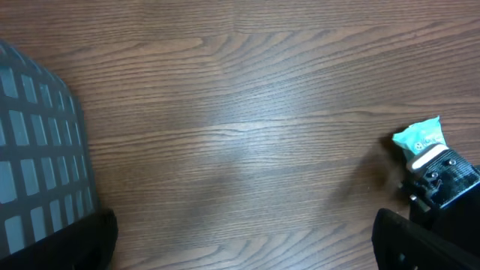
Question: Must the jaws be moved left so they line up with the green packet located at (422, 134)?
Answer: Nope.

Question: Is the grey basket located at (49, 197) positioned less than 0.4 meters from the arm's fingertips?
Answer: Yep.

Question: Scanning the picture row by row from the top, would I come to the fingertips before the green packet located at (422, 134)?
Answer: Nope.

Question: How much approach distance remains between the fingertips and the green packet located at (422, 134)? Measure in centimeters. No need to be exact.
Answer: Around 23 centimeters.

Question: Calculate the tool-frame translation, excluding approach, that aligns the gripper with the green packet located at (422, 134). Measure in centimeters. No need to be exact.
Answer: Right: 25 centimeters / down: 8 centimeters.

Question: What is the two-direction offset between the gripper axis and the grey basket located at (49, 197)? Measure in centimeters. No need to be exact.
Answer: Left: 16 centimeters / down: 6 centimeters.

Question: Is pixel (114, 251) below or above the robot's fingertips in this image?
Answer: Below.

